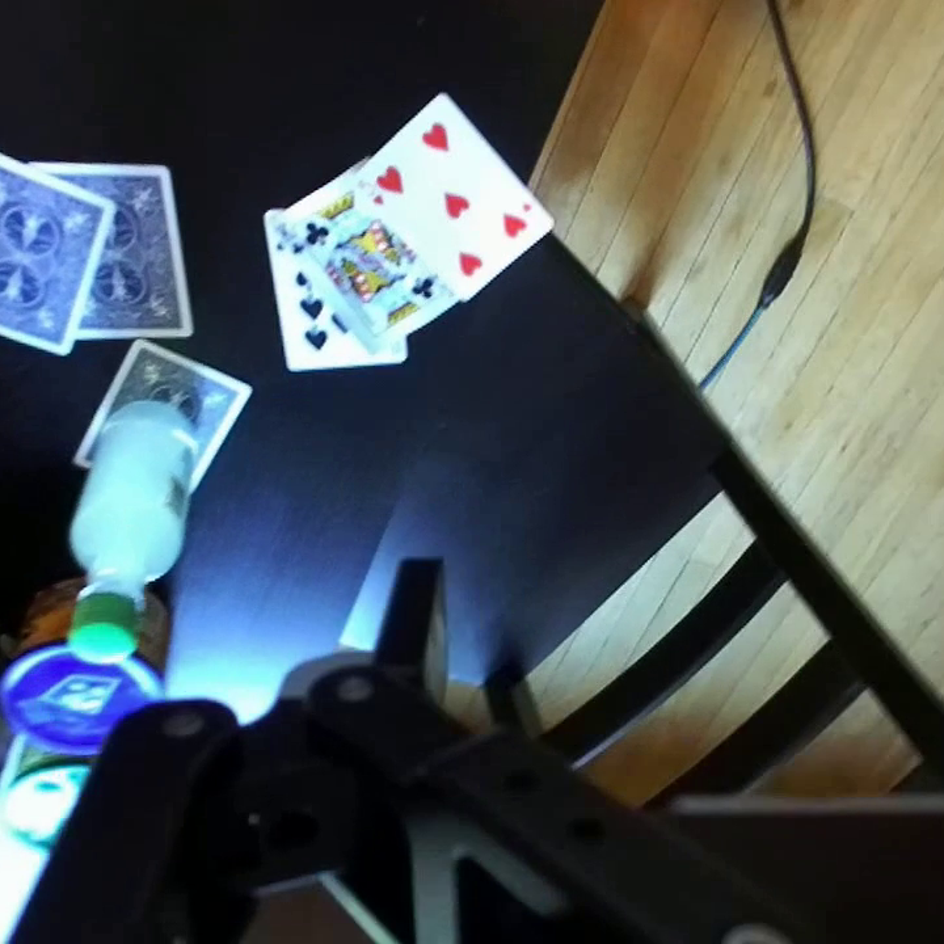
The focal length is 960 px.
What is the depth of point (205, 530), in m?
0.573
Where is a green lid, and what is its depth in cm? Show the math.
Position in the image: (105, 611)
Opposite edges: (101, 662), (104, 593)
Apparent span = √((104 - 101)² + (662 - 593)²) = 69 px
True span ≈ 2.9 cm
Depth = focal length · true span / apparent span = 960 · 2.9 / 69 = 40.3 cm
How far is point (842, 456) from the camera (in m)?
1.706
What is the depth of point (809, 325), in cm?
154.0
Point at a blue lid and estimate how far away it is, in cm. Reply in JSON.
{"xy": [70, 696], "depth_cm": 53.7}
